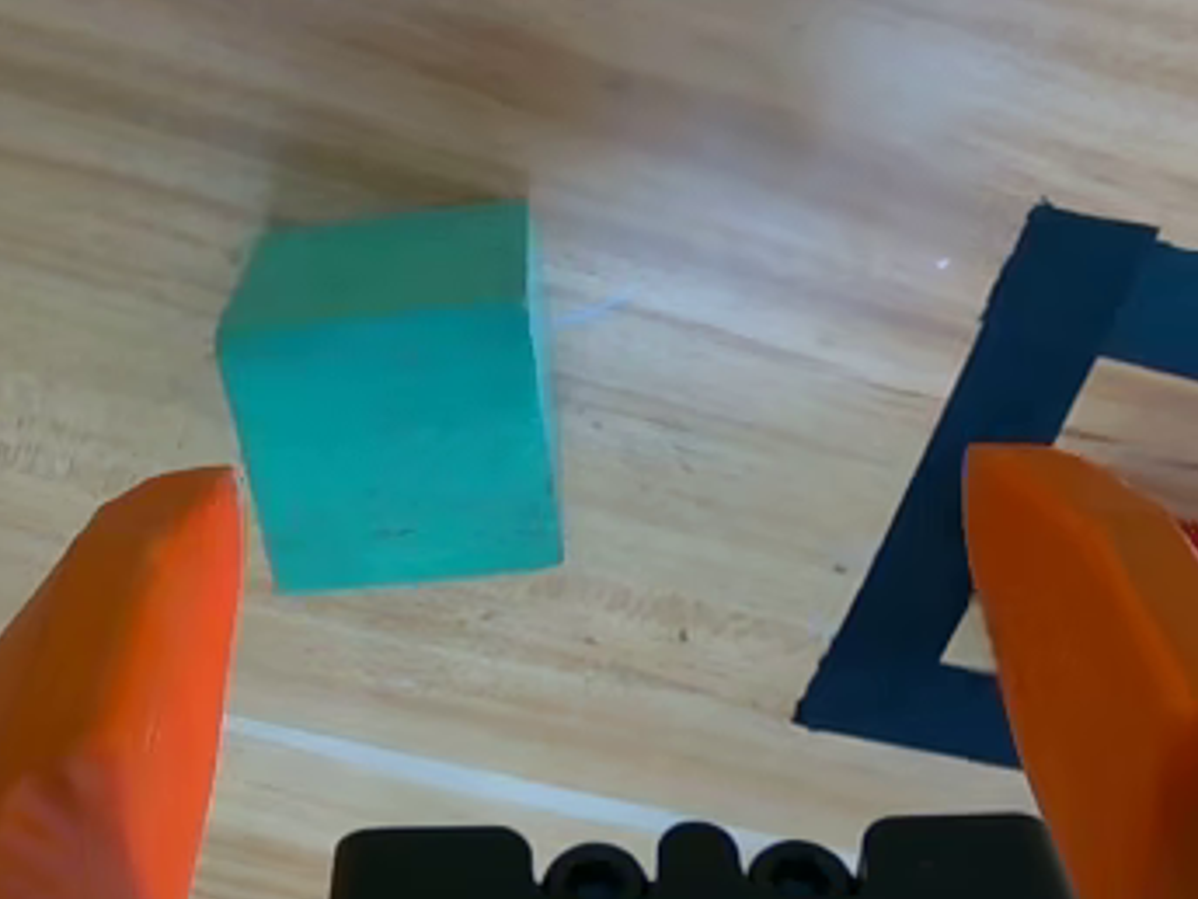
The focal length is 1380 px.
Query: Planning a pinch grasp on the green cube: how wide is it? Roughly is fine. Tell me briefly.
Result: Best guess: 41 mm.
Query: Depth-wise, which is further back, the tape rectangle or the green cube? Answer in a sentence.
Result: The more distant is the tape rectangle.
